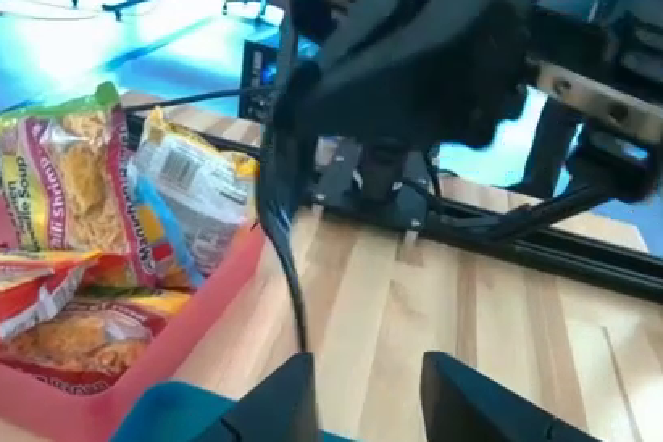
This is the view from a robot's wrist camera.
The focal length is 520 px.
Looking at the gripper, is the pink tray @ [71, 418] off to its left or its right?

Left

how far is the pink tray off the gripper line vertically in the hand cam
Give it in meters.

Down 0.112 metres

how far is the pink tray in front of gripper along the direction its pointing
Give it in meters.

Approximately 0.149 metres

